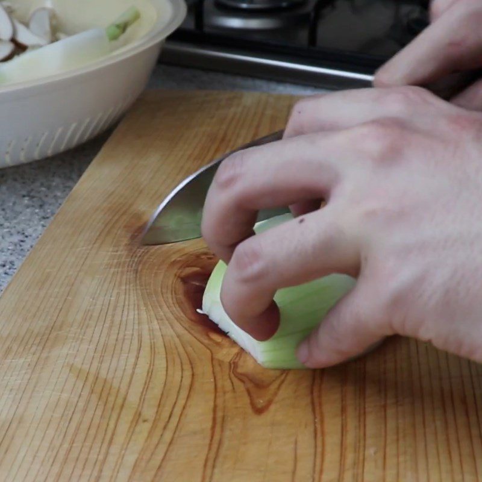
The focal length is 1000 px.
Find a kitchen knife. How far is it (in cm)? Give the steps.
Position in the image: (192, 203)
Edge pixels: (143, 241), (282, 133)
Apparent size = √((282 − 143)² + (241 − 133)²) = 176 px
Physical size ≈ 10.0 cm
Distance from the camera = focal length × physical size ÷ apparent size = 1000 × 10.0 ÷ 176 = 56.8 cm
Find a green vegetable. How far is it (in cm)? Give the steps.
Position in the image: (290, 307)
Edge pixels: (219, 326), (353, 285)
Apparent size = √((353 − 219)² + (326 − 285)²) = 140 px
Physical size ≈ 7.1 cm
Distance from the camera = focal length × physical size ÷ apparent size = 1000 × 7.1 ÷ 140 = 50.7 cm
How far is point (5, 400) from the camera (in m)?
0.474
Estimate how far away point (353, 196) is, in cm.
40.6
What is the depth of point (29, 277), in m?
0.539
